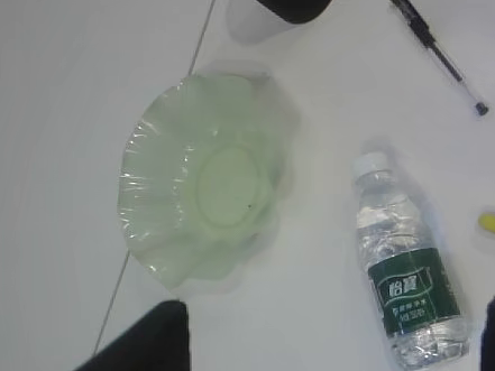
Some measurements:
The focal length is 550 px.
Prompt: How far apart are the translucent pale green ruffled plate located at x=202, y=167 and the bottle located at x=424, y=323 in real space, point to point?
A) 32.5 centimeters
B) 15.1 centimeters
C) 22.1 centimeters
Response: A)

Prompt: Check whether the bottle measures more than 14 centimeters from side to side.
A) Yes
B) No
Response: B)

Prompt: The translucent pale green ruffled plate — depth?
A) 29.1 centimeters
B) 6.4 centimeters
C) 13.6 centimeters
D) 62.0 centimeters
Response: D)

Prompt: How long is the bottle in actual size?
A) 91.5 centimeters
B) 52.7 centimeters
C) 17.5 centimeters
D) 30.4 centimeters
Response: C)

